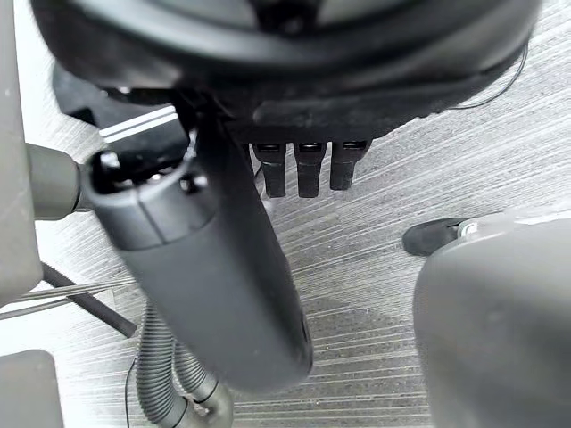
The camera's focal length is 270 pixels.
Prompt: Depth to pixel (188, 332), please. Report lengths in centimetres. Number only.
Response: 7

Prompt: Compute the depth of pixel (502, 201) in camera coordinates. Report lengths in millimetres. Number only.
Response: 491

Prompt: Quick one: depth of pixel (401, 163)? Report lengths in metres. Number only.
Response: 0.57

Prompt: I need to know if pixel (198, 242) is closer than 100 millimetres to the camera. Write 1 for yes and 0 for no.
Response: 1

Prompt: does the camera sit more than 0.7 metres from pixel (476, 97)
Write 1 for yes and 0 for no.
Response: 0

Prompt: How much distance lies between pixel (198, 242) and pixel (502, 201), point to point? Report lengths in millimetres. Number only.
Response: 600

